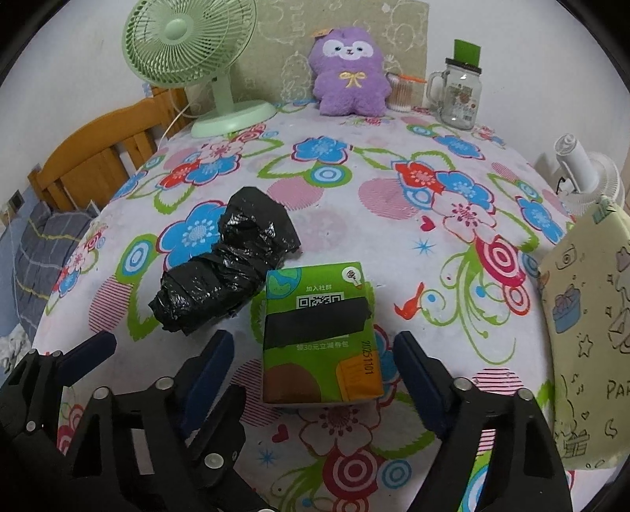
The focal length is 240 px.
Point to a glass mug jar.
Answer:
[459, 91]

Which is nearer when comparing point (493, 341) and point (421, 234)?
point (493, 341)

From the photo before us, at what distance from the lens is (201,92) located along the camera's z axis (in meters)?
0.43

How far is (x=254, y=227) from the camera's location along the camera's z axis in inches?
5.62

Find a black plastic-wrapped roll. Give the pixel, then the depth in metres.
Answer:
(225, 268), 0.136 metres

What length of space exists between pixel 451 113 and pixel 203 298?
49.9 centimetres

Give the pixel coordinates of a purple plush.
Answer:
(349, 73)

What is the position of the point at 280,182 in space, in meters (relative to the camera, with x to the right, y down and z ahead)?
(-0.033, -0.089, 0.234)

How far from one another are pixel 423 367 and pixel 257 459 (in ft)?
0.31

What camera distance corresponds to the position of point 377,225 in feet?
0.62

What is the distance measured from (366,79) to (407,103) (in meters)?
0.12

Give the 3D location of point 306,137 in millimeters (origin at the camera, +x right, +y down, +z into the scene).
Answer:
(-9, -188, 308)

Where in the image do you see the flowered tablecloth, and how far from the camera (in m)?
(394, 205), 0.202 m

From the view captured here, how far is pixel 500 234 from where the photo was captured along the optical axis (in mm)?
177

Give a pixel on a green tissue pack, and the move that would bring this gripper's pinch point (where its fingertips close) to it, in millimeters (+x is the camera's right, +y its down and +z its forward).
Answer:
(321, 333), offset (3, -7, -19)

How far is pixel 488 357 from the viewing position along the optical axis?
0.379 feet

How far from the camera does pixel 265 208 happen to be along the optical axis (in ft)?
0.48

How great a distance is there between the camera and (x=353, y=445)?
9.7 centimetres

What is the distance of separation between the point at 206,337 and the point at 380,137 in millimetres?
326

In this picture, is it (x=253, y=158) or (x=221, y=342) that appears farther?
(x=253, y=158)

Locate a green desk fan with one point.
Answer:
(189,51)

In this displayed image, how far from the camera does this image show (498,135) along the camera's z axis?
0.36 metres

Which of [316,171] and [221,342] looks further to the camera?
[316,171]
